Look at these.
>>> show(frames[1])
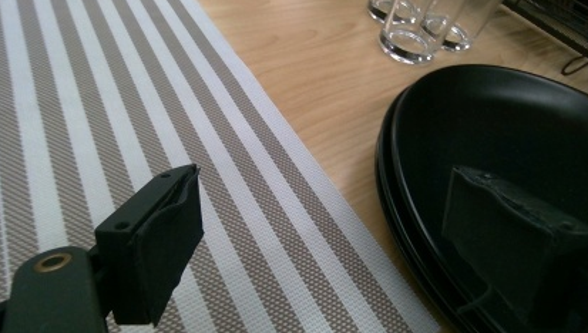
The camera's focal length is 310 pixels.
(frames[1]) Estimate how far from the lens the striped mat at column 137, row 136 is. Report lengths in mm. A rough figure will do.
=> 188
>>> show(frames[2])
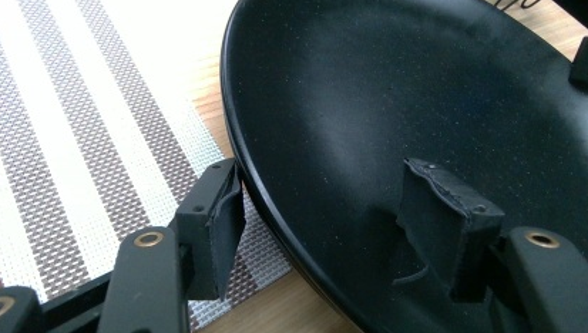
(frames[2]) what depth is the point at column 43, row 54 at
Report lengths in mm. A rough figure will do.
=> 133
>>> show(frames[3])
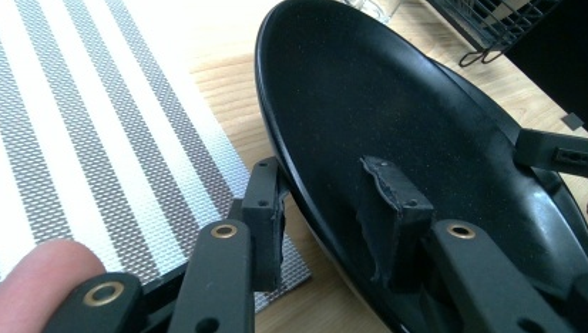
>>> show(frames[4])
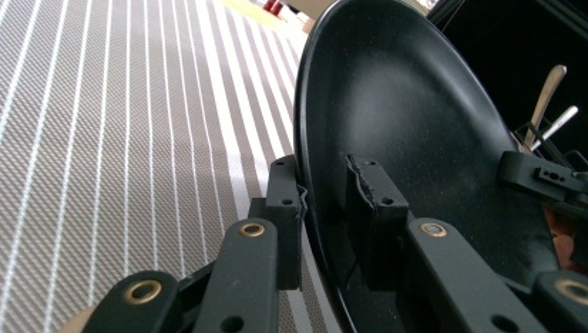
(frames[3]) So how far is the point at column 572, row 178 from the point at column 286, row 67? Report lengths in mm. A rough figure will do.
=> 343
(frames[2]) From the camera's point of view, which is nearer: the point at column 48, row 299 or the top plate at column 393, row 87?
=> point at column 48, row 299
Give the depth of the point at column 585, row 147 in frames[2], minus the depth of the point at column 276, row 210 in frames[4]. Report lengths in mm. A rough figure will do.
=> 87
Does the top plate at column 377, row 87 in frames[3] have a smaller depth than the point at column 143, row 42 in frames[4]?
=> yes
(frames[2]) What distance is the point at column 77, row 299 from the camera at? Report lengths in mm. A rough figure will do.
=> 58
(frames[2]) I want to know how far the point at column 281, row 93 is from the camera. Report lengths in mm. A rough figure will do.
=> 107
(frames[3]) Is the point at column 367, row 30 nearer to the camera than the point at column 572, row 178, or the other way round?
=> point at column 367, row 30
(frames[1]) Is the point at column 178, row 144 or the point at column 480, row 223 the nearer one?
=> point at column 480, row 223
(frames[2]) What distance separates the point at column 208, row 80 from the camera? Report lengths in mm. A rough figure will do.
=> 154
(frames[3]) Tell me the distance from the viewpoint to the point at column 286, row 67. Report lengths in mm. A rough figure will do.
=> 144
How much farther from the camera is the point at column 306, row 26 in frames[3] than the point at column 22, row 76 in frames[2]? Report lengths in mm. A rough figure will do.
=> 43
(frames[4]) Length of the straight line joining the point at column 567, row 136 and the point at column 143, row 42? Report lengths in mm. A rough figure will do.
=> 1391
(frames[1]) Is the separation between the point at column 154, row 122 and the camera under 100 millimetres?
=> no
